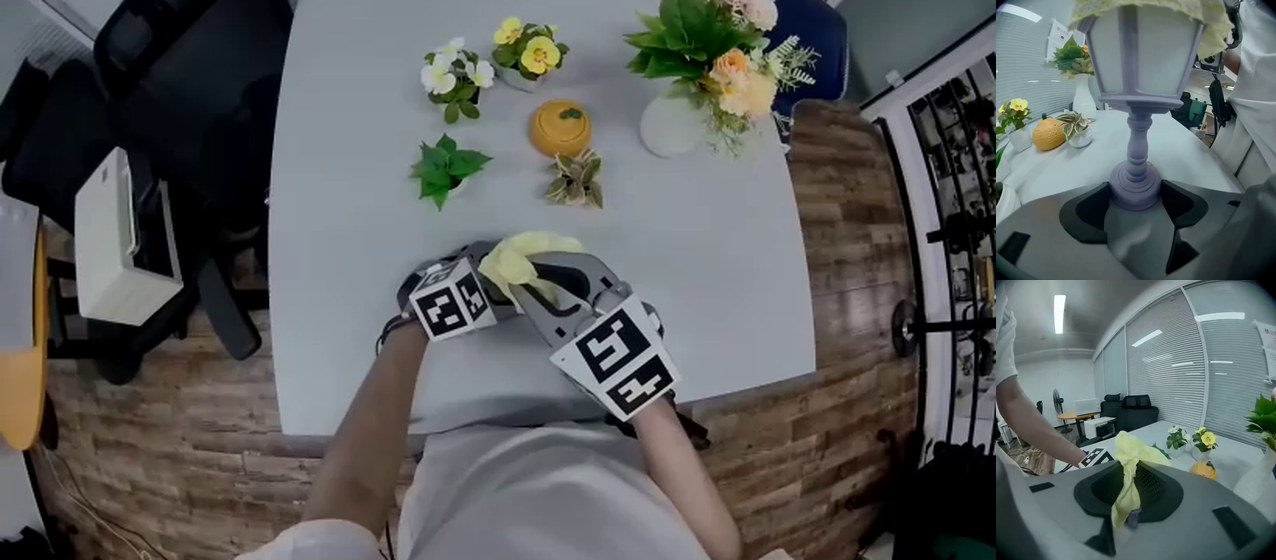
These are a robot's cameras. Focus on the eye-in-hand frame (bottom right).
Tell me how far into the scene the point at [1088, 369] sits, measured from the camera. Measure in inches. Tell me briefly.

Looking through the camera, the point at [1088, 369] is about 100.7 in away.

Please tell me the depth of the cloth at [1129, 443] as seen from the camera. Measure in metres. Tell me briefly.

Measured from the camera, the cloth at [1129, 443] is 0.110 m away.

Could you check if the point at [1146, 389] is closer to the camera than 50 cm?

no

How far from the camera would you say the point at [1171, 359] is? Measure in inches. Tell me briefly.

The camera is separated from the point at [1171, 359] by 28.3 in.

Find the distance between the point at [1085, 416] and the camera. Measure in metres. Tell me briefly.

The camera sees the point at [1085, 416] at a depth of 1.281 m.

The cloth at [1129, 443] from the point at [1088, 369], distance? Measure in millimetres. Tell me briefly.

The estimated distance from the point at [1088, 369] to the cloth at [1129, 443] is 3594 mm.

